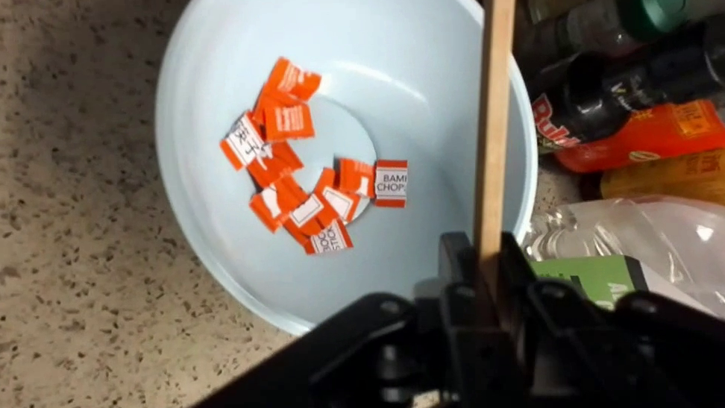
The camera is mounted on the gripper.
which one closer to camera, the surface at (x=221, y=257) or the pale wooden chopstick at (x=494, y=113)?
the pale wooden chopstick at (x=494, y=113)

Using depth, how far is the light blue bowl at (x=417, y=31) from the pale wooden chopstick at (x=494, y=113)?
168 millimetres

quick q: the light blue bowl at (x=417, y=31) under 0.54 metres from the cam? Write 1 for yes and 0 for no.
1

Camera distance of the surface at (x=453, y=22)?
286 millimetres

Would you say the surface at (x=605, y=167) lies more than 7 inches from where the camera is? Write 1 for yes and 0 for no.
1

